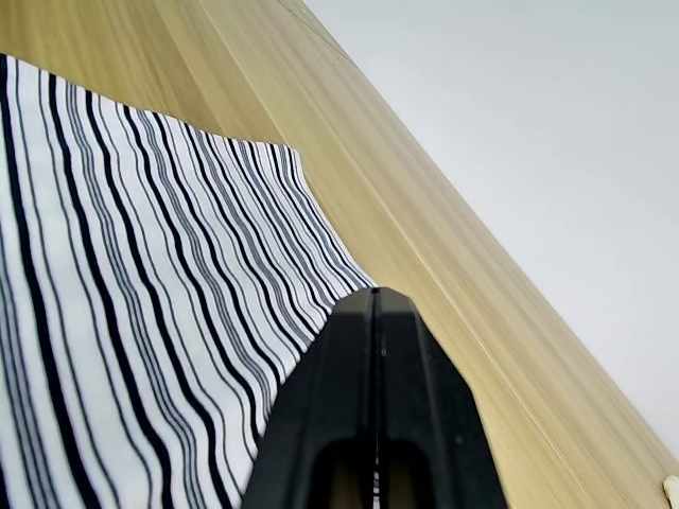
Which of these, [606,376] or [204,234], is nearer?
[204,234]

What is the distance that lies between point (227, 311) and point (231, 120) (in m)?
0.21

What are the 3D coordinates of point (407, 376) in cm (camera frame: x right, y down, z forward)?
(1.2, 2.0, 6.1)

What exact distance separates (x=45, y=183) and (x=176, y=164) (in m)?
0.08

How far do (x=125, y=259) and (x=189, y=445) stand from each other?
94 millimetres

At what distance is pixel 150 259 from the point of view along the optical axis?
0.546 feet

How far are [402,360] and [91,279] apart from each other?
148mm

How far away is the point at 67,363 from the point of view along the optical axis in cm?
11.9

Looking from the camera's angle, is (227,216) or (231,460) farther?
(227,216)

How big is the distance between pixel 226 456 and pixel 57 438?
2.28 inches

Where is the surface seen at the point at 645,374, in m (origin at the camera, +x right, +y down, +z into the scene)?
(0.530, 0.182, 0.565)

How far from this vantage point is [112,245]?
0.519 feet

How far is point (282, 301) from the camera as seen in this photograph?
0.21m

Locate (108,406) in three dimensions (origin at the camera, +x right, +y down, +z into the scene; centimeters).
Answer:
(-8.8, 5.0, 11.9)

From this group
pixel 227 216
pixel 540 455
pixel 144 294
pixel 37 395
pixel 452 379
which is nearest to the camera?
pixel 452 379

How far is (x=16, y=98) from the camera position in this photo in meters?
0.17

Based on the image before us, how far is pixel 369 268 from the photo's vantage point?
312 millimetres

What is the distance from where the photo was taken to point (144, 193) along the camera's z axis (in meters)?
0.19

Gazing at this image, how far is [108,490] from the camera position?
0.344ft

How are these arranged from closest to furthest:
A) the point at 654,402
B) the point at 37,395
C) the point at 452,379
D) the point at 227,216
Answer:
1. the point at 452,379
2. the point at 37,395
3. the point at 227,216
4. the point at 654,402

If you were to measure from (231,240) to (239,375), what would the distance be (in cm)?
9.3

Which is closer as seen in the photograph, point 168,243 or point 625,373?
point 168,243

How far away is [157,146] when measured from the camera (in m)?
0.22
